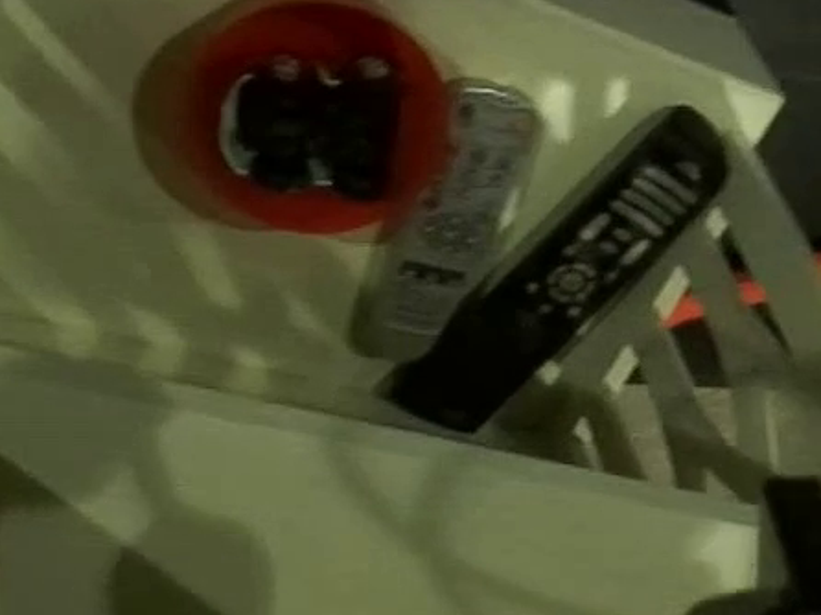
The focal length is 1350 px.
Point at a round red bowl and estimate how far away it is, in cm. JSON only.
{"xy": [418, 109], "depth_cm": 61.6}
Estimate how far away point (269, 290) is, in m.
0.723
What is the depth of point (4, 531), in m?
0.373
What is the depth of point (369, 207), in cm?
64.7
